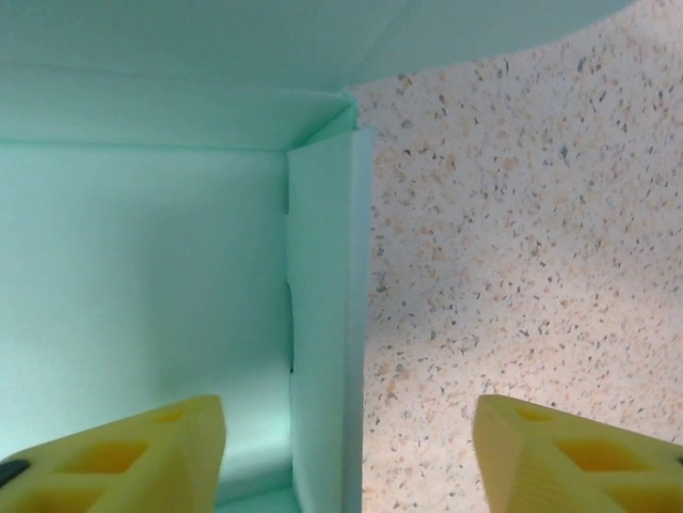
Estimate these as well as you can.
From the lens, point (x=327, y=215) is about 84mm away.
From the viewpoint of this photo, point (x=663, y=378) is 198mm away.
Seen from the camera, point (x=406, y=362) lies at a depth of 137mm.
